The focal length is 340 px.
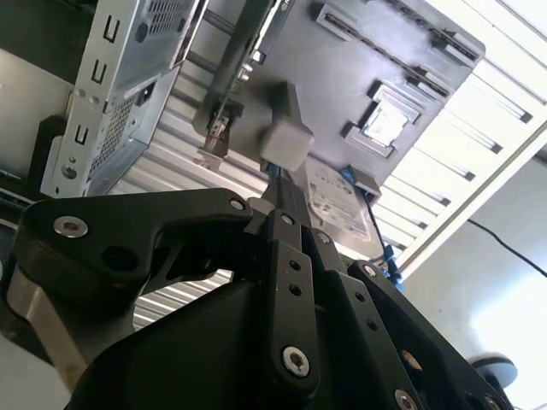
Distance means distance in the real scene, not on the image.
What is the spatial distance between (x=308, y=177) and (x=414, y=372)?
0.795 ft

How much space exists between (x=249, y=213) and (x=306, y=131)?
4.61 inches

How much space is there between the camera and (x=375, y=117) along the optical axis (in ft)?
1.091

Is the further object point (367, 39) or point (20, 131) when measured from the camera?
point (367, 39)

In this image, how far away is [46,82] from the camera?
0.185m

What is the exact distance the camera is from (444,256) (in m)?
1.206

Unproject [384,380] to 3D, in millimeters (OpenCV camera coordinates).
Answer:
(22, 34, 65)

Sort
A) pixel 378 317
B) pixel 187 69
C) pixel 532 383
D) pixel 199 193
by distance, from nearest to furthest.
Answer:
pixel 378 317 < pixel 199 193 < pixel 187 69 < pixel 532 383

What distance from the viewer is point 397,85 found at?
1.069 feet

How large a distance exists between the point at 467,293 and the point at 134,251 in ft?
4.970

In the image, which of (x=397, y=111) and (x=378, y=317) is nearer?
(x=378, y=317)

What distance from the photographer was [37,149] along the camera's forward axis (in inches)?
7.56

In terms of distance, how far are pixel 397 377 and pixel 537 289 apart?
1.622 meters

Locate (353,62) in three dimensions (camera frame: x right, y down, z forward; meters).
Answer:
(0.076, -0.133, 0.316)

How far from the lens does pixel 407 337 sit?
0.309 feet

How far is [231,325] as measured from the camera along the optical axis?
0.238ft

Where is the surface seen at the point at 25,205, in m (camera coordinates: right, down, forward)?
(-0.160, 0.001, 0.215)

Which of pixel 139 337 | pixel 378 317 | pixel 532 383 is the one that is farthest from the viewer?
pixel 532 383

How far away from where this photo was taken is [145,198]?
9.1 cm

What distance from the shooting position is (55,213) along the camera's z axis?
0.072 m

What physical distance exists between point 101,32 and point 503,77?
0.357 metres

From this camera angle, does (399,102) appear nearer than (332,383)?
No

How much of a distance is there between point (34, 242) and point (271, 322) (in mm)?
48
